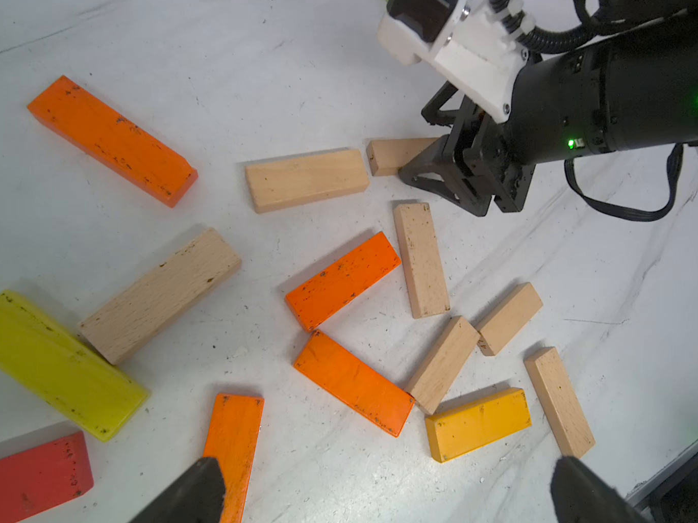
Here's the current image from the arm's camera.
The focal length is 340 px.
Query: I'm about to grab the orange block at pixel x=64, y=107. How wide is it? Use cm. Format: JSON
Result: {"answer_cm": 3.0}
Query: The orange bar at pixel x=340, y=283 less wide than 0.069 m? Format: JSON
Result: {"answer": true}
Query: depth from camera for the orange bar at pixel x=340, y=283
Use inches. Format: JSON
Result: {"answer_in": 9.9}
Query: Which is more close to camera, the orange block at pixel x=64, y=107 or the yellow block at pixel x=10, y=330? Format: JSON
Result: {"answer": "yellow block"}
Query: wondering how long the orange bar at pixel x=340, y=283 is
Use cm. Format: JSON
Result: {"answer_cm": 8.9}
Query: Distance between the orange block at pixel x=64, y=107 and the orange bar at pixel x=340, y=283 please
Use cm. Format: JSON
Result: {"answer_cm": 19.5}
